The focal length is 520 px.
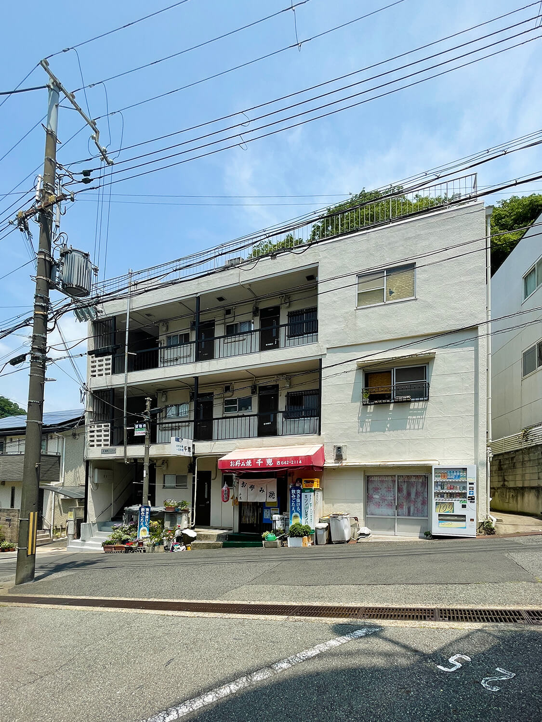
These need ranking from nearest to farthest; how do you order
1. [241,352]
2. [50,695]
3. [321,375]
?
[50,695], [321,375], [241,352]

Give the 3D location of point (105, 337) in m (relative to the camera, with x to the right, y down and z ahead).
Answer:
(-7.80, -1.10, 24.38)

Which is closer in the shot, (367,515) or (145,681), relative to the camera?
(145,681)

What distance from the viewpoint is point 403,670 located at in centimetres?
492

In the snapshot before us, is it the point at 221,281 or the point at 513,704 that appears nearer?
the point at 513,704

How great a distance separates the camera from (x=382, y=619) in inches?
258

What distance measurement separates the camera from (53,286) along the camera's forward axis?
1234 centimetres

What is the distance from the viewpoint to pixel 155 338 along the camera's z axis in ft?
75.3

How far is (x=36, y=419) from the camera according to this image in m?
11.9

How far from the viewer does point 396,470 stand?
52.1 feet

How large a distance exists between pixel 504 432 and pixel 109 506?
58.3 feet

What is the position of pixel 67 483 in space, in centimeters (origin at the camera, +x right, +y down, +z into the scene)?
(-970, 585, 2473)

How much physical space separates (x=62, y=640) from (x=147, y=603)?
6.21 ft

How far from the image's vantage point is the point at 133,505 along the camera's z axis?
24719mm

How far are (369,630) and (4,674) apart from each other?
4162 mm

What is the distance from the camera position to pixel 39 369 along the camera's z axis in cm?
1192

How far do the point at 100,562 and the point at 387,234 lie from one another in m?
13.0

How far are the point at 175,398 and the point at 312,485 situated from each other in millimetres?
9044

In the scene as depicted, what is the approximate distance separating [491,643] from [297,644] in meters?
2.07

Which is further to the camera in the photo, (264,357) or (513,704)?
(264,357)

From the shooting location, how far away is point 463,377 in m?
15.1

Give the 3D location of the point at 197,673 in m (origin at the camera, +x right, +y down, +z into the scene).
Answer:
(-0.75, 3.21, 5.32)

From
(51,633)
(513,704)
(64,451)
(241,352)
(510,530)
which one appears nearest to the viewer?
(513,704)
